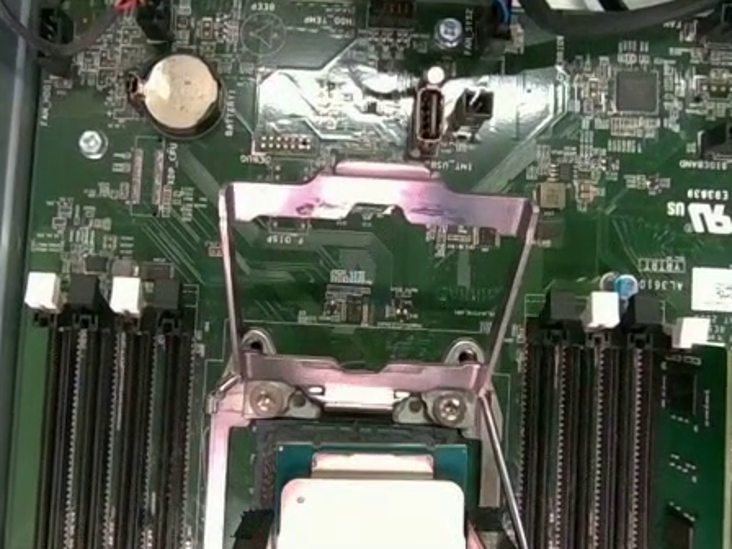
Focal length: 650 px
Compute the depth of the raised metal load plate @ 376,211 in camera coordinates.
17.5 centimetres
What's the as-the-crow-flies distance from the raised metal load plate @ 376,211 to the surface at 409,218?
0.9 centimetres
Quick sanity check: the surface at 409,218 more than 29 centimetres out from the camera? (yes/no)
no
